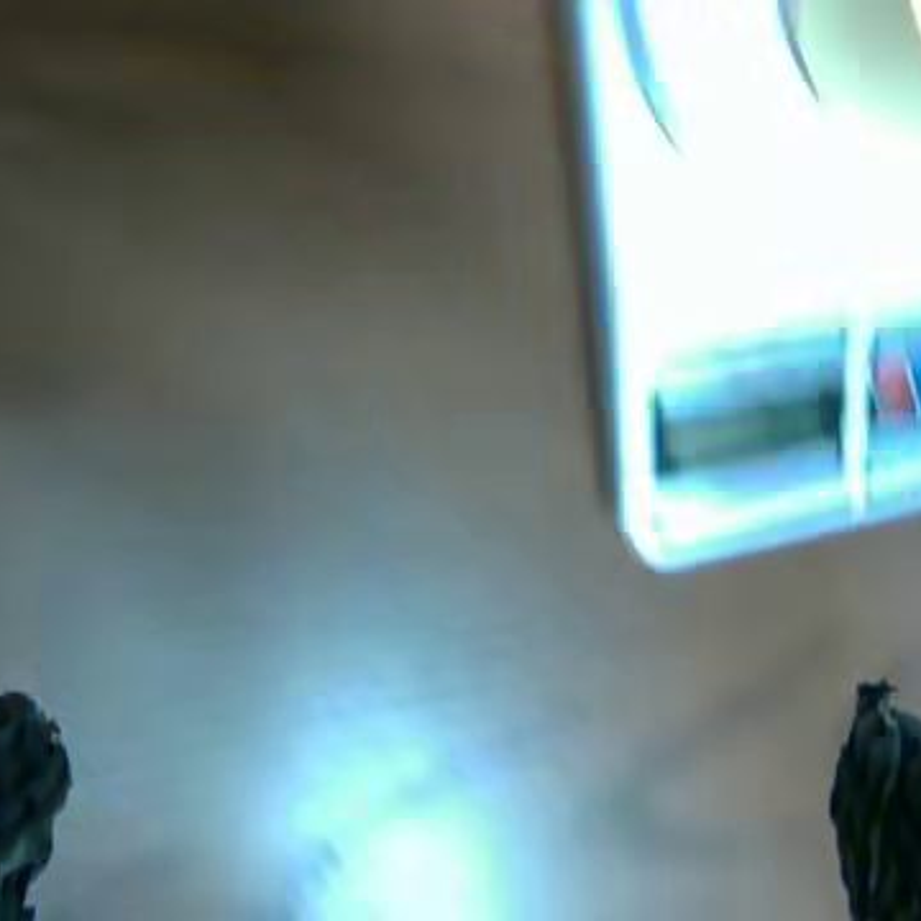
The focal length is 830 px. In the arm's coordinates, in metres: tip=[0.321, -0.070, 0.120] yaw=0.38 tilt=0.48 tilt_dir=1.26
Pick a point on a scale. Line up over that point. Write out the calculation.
Scale: pixel (822, 251)
Going straight down, the gripper lands at: (293, 545)
Gap right in the image ~ 0.141 m
Gap up in the image ~ 0.080 m
Image right, in the arm's axes = (cos(yaw), sin(yaw)) = (cos(0.38), sin(0.38)) = (0.929, 0.371)
Image up, in the arm's axes = (-sin(yaw), cos(yaw)) = (-0.371, 0.929)
Move = gap right * image right + gap up * image up = 0.141 * (0.929, 0.371) + 0.080 * (-0.371, 0.929) = (0.101, 0.127) m
Goal = tip + move = (0.321, -0.070) + (0.101, 0.127) = (0.422, 0.057) m
Distance to move = sqrt(0.101**2 + 0.127**2) = 0.162 m
Lined up before moving (within 0.02 m)? 0.162 >= 0.02, so no
